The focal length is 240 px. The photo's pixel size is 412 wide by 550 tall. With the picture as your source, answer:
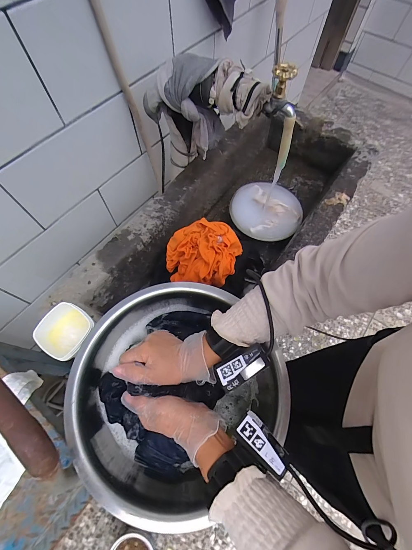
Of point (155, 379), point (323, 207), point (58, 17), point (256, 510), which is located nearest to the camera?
point (256, 510)

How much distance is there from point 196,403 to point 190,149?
2.347 feet

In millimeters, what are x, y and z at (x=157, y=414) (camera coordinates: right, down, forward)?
(-63, 182, 318)

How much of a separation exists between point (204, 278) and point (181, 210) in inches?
10.68

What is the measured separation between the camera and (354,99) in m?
2.050

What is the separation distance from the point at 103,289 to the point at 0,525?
0.478 meters

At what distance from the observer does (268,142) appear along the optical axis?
1.012 meters

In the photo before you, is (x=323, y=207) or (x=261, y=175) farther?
(x=261, y=175)

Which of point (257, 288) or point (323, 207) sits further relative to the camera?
point (323, 207)

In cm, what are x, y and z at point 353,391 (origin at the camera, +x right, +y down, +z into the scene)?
(22.6, 17.7, 37.3)

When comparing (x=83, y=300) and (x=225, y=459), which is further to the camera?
(x=83, y=300)

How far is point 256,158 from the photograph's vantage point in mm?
1001

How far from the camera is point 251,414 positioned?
30.7cm

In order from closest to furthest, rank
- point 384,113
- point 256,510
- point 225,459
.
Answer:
point 256,510 → point 225,459 → point 384,113

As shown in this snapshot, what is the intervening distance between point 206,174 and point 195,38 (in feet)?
1.275

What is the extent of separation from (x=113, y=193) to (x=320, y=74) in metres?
2.018

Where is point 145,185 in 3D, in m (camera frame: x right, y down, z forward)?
(-0.225, -0.334, 0.911)

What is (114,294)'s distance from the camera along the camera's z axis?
27.22 inches

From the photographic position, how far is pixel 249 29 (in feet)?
2.898

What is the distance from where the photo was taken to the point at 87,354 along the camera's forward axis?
45.3cm

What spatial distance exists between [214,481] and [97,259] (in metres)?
0.551

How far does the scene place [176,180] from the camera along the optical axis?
77.9 centimetres

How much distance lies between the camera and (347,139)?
89.8 centimetres
